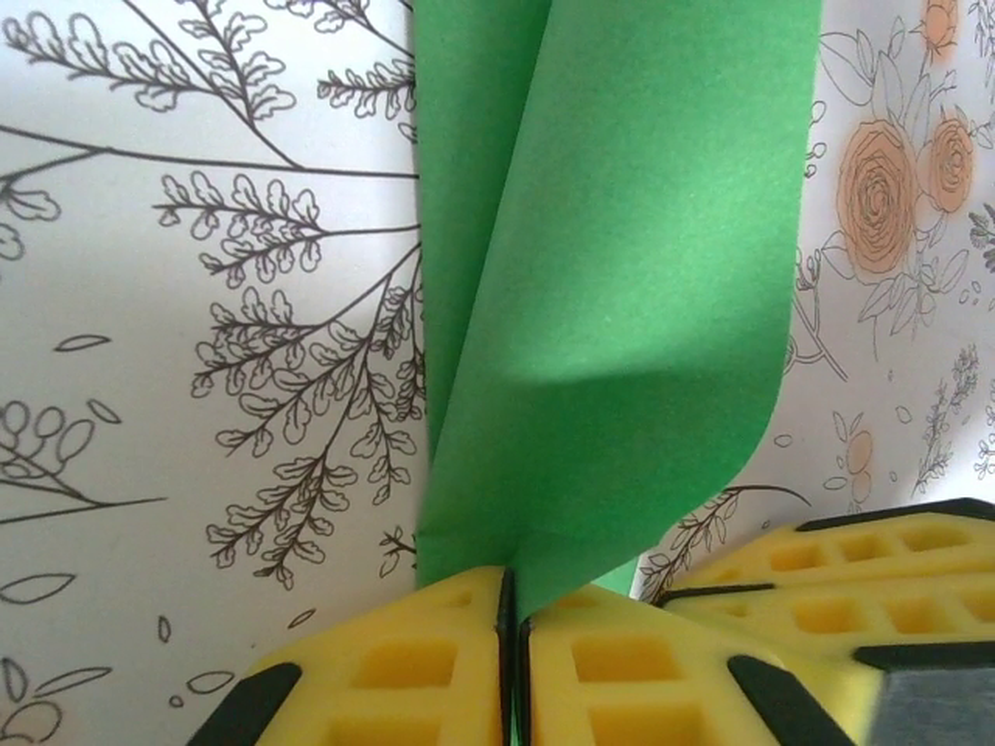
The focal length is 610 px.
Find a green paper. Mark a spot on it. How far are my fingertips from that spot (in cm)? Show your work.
Where the fingertips would meet: pixel (514, 595), depth ≈ 9.4 cm
Green paper: pixel (619, 353), depth ≈ 7.3 cm
Ahead = object depth − fingertip depth = 7.3 − 9.4 = -2.1 cm
Right of the fingertips ≈ 1.2 cm
Down from the fingertips ≈ -3.7 cm
Distance = √(ahead² + right² + down²) = √((-2.1)² + 1.2² + (-3.7)²) = 4.4 cm
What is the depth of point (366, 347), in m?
0.084
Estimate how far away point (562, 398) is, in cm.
7.8
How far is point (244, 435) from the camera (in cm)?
7.7
